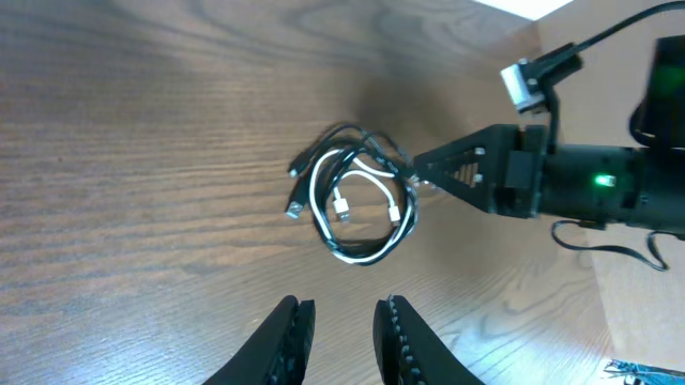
[INFO] range to the spot at 6,94 (millimeters): 234
[INFO] nearest pick (the spot at 430,174, the spot at 430,352): spot at 430,352
[INFO] the spot at 366,308 depth estimate (millimeters): 393
[INFO] distance from camera to the spot at 223,86 (millimeters): 328
[INFO] distance between the spot at 223,86 and the spot at 630,358 (millimeters): 1035
